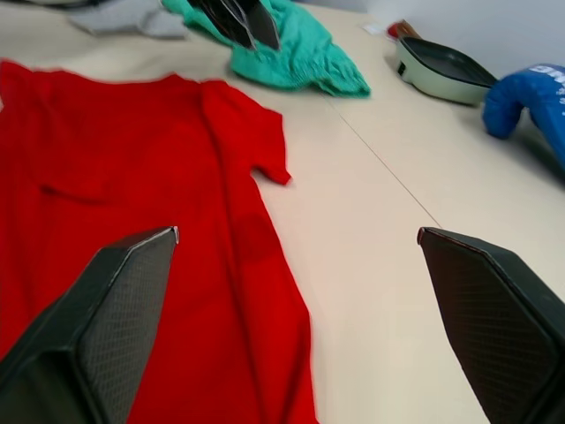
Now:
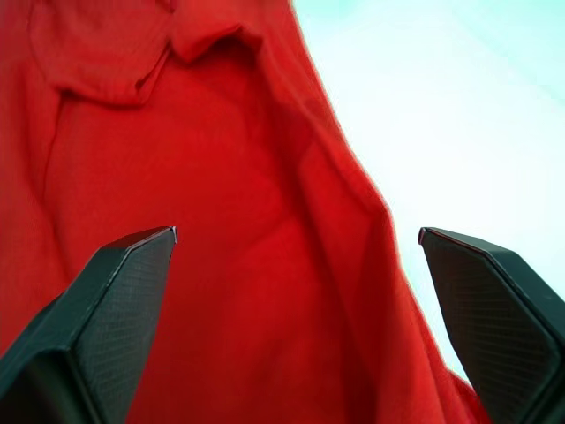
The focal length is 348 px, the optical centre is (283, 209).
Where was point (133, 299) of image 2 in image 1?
on the gripper
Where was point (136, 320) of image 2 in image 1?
on the gripper
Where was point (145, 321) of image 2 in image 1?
on the gripper
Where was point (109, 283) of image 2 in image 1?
on the gripper
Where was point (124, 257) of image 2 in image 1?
on the gripper
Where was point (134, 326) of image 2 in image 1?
on the gripper
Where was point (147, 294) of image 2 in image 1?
on the gripper
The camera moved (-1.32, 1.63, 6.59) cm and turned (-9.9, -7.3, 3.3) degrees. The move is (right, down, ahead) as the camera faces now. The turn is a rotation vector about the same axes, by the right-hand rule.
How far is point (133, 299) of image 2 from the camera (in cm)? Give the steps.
In image 1: it moves with the camera, so can't triangulate
Depth by eye ≈ 7.3 cm
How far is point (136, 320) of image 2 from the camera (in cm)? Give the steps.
In image 1: it moves with the camera, so can't triangulate
Depth by eye ≈ 7.4 cm
